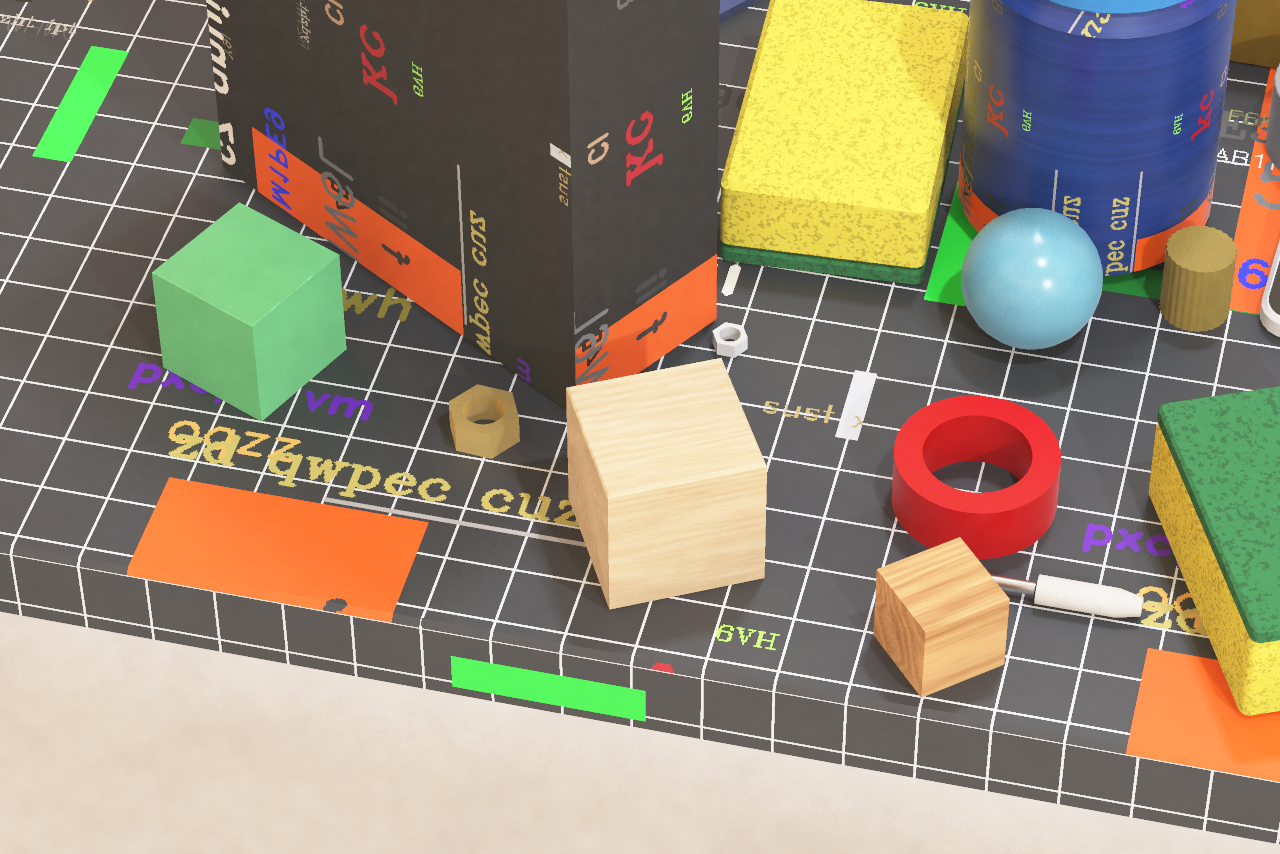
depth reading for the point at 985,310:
122 centimeters
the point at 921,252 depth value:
125 centimeters
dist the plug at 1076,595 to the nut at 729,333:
15 centimeters
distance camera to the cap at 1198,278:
123 centimeters
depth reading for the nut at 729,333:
124 centimeters
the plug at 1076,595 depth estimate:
115 centimeters
